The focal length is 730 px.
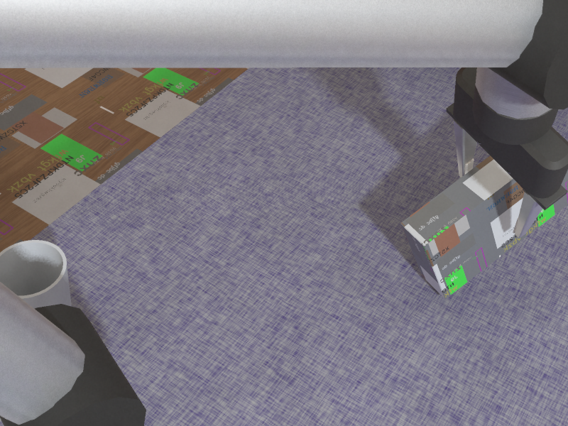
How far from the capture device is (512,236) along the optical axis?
0.722 metres

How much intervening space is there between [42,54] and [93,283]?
50.8 cm

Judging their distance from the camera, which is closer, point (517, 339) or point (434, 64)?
point (434, 64)

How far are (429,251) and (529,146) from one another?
0.174m

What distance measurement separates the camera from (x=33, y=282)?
68.1 centimetres

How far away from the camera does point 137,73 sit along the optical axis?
2.144 meters

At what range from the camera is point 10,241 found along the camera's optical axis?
167.5 cm

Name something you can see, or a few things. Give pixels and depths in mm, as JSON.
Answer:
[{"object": "box", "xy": [469, 226], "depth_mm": 676}]

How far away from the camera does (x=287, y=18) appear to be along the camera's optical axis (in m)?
0.304

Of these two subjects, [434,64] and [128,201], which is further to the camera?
[128,201]

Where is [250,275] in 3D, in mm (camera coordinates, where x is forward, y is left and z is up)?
(757, 34, -65)

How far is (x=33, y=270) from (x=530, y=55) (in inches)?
18.80

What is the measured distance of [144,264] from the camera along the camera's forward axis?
0.763m

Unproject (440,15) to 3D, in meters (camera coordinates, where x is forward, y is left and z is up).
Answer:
(0.348, -0.074, 0.094)

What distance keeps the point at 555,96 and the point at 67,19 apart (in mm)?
275

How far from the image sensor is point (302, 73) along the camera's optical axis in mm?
1010

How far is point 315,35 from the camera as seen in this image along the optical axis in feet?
1.038

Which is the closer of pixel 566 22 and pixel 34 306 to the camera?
pixel 566 22
